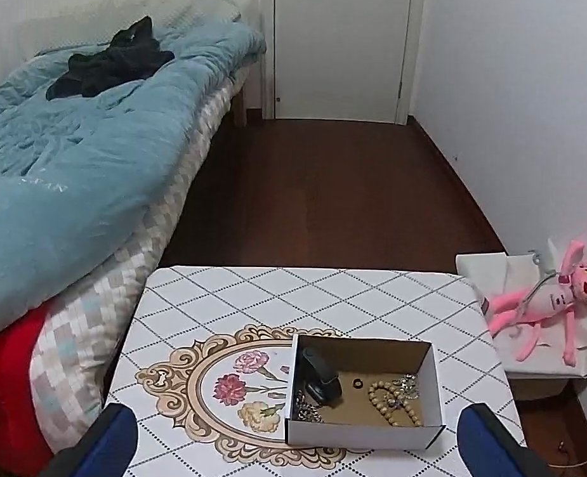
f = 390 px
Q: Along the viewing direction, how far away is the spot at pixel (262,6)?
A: 195.5 centimetres
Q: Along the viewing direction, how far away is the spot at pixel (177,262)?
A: 133.8 centimetres
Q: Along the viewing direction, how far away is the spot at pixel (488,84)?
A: 135.5 centimetres
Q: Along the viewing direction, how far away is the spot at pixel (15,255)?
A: 46.6 centimetres
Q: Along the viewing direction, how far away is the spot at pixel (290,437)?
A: 39.8 centimetres
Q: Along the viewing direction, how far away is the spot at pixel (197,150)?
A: 110.9 centimetres
